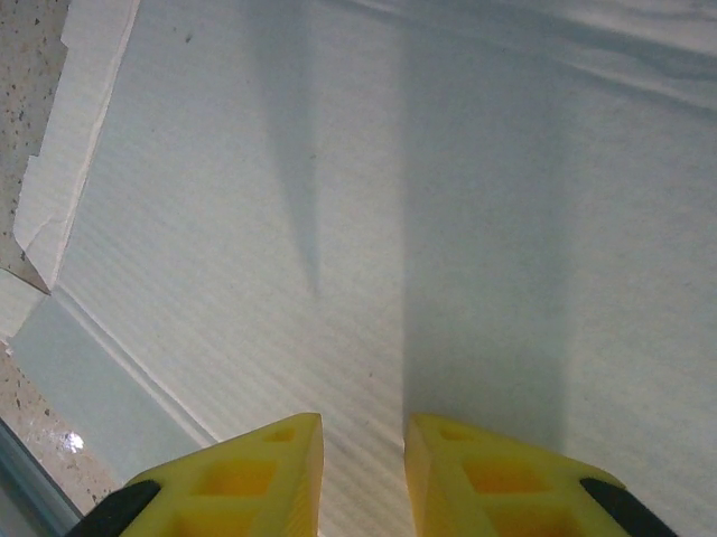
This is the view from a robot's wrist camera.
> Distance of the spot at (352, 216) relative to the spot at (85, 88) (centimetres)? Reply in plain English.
About 11.6 centimeters.
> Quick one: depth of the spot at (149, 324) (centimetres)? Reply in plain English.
13.4 centimeters or so.
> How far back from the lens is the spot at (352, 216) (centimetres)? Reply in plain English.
About 10.1 centimeters from the camera.
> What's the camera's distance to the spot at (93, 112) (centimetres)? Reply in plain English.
Somewhere near 14.7 centimeters.
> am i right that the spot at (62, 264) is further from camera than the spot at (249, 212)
Yes
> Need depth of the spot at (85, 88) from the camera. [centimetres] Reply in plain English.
The spot at (85, 88) sits about 14.9 centimeters away.
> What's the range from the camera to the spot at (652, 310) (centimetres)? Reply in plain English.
The spot at (652, 310) sits about 7.5 centimeters away.
